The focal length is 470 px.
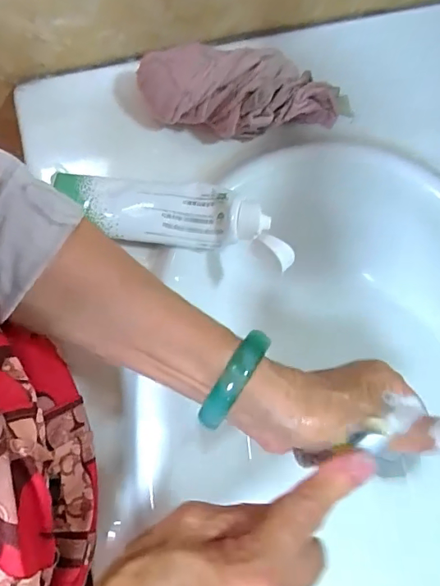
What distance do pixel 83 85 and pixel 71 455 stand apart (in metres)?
0.32

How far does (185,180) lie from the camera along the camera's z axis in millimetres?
383

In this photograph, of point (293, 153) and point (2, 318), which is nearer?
point (2, 318)

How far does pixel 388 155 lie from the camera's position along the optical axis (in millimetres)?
391

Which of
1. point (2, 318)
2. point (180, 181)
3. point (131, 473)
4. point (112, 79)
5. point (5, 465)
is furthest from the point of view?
point (112, 79)

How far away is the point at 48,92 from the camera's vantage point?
426 millimetres

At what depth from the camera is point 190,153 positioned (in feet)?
1.32

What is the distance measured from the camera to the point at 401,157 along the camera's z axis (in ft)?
1.29

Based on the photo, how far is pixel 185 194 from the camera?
375mm

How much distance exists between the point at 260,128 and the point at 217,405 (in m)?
0.24

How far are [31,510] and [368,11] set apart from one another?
0.49 meters

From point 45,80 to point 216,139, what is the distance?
0.546 feet

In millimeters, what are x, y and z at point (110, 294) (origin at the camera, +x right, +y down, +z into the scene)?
(-59, 1, 253)

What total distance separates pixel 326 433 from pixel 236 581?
90mm

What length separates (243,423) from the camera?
0.876ft

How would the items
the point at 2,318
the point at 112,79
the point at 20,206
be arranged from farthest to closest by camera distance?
the point at 112,79 > the point at 2,318 > the point at 20,206

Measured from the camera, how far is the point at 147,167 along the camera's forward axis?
1.290 feet

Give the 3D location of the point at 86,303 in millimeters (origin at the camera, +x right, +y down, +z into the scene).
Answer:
(-72, 6, 253)

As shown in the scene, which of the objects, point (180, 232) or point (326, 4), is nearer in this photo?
point (180, 232)

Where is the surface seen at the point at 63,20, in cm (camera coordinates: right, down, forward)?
(-12.7, -22.1, 38.1)

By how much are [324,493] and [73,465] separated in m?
0.16

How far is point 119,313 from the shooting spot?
0.25 meters

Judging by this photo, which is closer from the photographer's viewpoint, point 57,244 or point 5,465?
point 5,465
